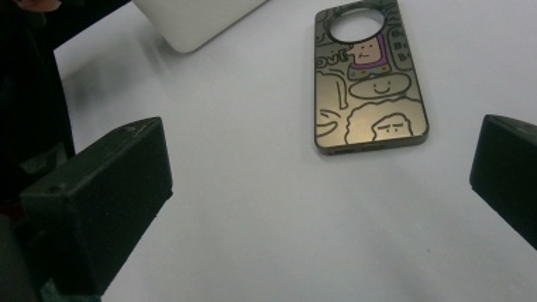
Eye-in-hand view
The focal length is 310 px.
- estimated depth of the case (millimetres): 242
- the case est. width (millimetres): 77
